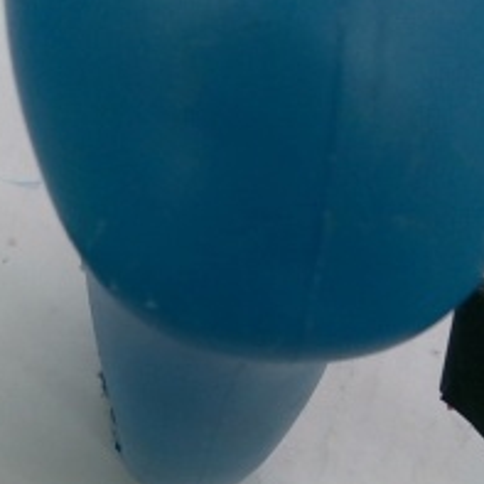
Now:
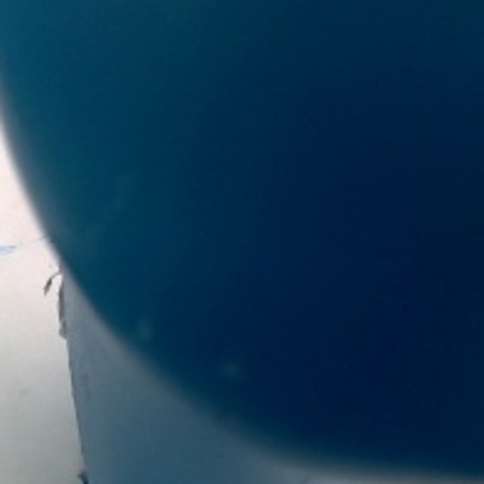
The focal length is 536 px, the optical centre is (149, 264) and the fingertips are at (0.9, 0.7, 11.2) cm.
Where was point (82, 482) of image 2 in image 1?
[100, 380]
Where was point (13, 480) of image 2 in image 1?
[45, 380]
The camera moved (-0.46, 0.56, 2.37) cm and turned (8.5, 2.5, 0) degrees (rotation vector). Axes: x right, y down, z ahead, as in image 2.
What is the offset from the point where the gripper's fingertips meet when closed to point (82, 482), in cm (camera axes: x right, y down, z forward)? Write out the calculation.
Same point in image 1: (100, 380)
Lens distortion: small, but there's too little parallax to triangulate reliably
Depth ~ 15.5 cm
Right of the camera = (x - centre x) * depth / focal length = (82 - 149) * 15.5 / 536 = -1.9 cm
Down from the camera = (y - centre y) * depth / focal length = (482 - 264) * 15.5 / 536 = 6.3 cm
From the fingertips = (right, down, depth) - fingertips = (-1.9, 6.3, 15.5) - (0.9, 0.7, 11.2) = (-2.8, 5.6, 4.3) cm
Between the fingers? no
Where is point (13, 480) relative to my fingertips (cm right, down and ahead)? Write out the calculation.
Same point in image 1: (45, 380)
Lens distortion: small, but there's too little parallax to triangulate reliably
Depth ~ 15.5 cm
Right of the camera = (x - centre x) * depth / focal length = (13 - 149) * 15.5 / 536 = -3.9 cm
Down from the camera = (y - centre y) * depth / focal length = (480 - 264) * 15.5 / 536 = 6.2 cm
From the fingertips = (right, down, depth) - fingertips = (-3.9, 6.2, 15.5) - (0.9, 0.7, 11.2) = (-4.8, 5.5, 4.3) cm
Between the fingers? no
